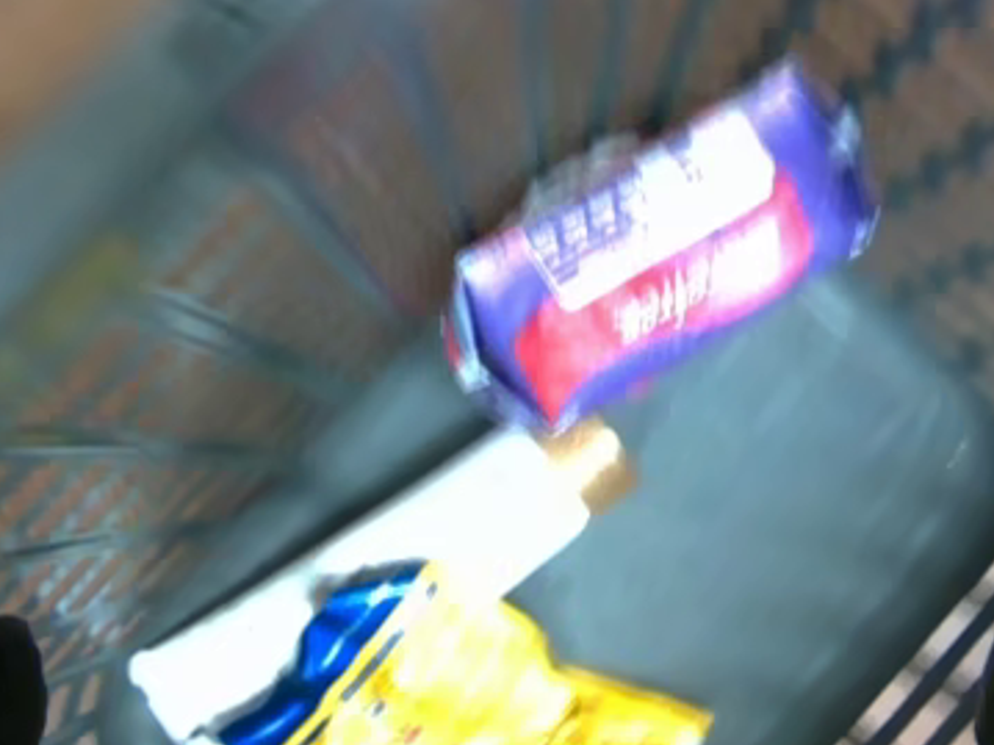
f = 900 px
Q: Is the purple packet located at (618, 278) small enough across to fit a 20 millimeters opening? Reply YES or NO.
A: NO
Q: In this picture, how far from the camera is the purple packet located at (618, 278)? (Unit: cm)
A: 25.7
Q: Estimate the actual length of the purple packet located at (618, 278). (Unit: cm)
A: 13.9
